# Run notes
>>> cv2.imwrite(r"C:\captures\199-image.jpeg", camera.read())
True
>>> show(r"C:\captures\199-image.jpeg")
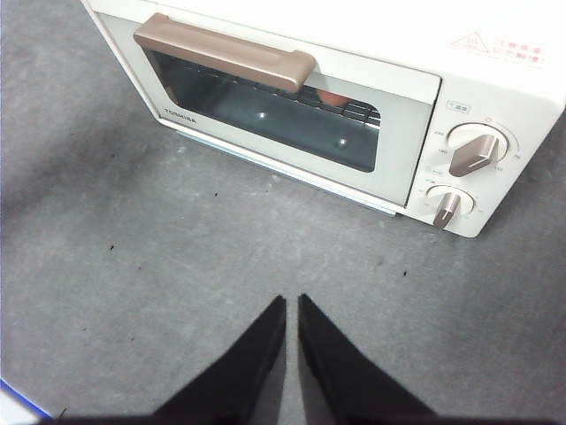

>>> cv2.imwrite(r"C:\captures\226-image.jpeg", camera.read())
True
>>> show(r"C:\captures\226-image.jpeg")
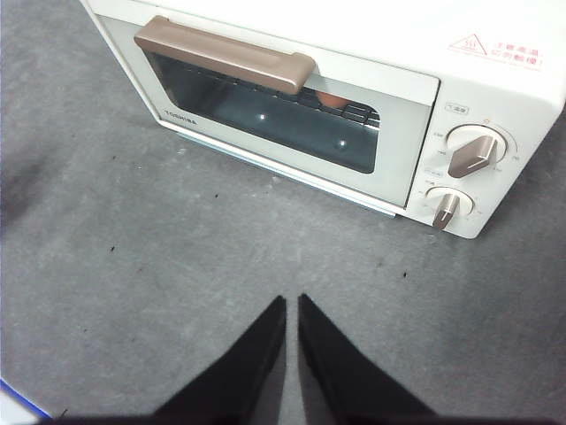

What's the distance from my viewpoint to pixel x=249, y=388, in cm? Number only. 7.3
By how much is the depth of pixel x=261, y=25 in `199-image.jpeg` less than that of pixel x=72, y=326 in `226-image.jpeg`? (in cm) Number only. 13.5
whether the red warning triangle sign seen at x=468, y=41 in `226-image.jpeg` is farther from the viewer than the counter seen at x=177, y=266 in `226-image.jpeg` No.
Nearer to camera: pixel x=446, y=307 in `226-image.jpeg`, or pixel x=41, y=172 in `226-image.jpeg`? pixel x=446, y=307 in `226-image.jpeg`
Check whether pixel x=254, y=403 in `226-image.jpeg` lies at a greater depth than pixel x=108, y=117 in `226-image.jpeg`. No.
